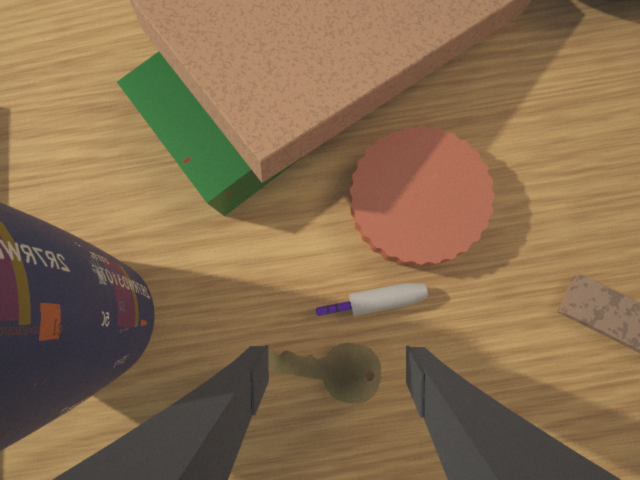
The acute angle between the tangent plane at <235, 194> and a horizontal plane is 90 degrees.
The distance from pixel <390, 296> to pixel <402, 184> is 4 centimeters.
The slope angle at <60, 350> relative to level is 86 degrees.
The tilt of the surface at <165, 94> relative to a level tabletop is 0 degrees.
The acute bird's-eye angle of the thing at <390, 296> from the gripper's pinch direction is 11 degrees.
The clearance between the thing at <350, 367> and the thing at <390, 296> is 1 centimeter.
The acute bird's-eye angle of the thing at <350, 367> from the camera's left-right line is 9 degrees.
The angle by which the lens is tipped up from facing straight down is 10 degrees.
